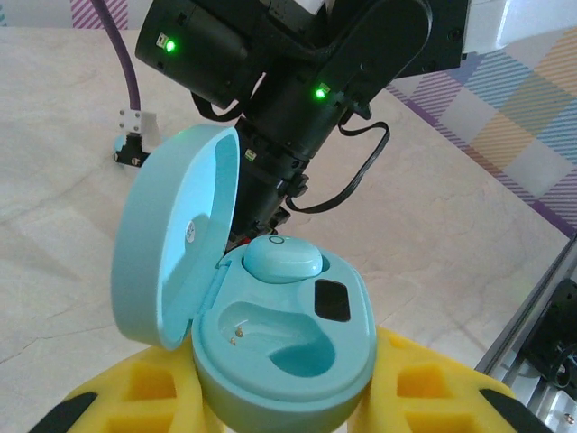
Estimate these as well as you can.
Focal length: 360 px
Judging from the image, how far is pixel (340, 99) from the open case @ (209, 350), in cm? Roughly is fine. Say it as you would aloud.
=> Eighteen centimetres
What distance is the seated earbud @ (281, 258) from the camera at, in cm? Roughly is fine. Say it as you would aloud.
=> Nine centimetres
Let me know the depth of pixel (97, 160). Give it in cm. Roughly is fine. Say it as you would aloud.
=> Thirty-nine centimetres
